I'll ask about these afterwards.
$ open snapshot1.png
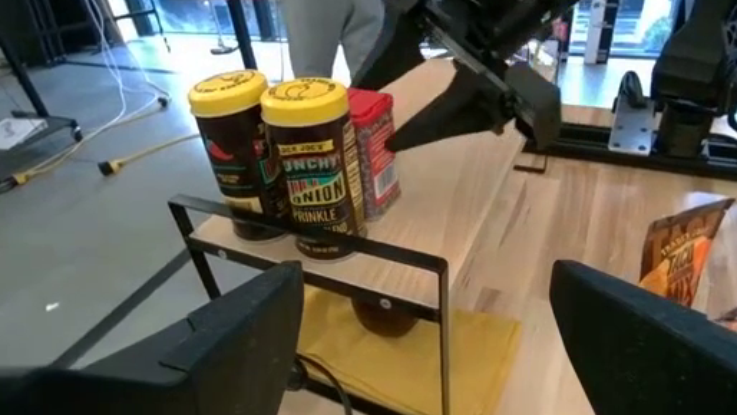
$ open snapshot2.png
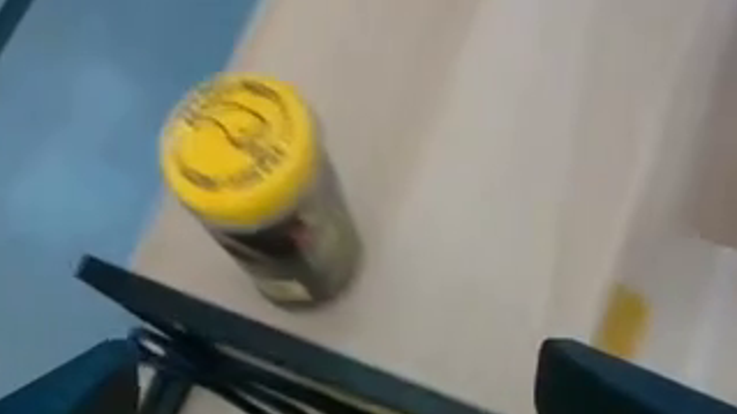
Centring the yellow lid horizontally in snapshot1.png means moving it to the right.
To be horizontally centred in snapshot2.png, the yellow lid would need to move right.
